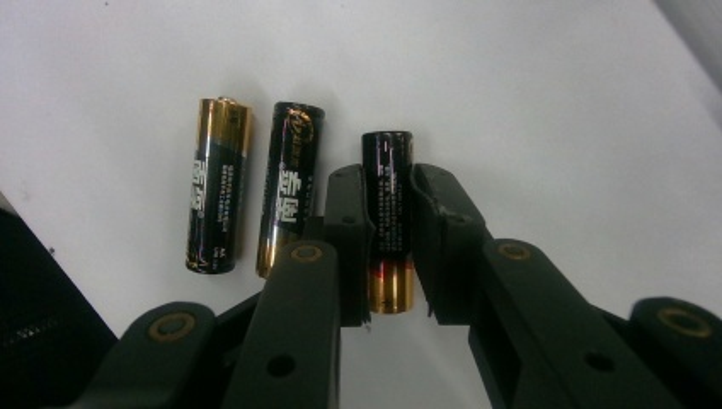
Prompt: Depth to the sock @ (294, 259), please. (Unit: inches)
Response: No sock visible.

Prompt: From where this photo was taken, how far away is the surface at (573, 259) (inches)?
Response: About 4.2 inches.

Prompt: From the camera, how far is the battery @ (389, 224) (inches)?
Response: About 3.7 inches.

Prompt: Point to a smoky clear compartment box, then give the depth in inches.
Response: No smoky clear compartment box visible.

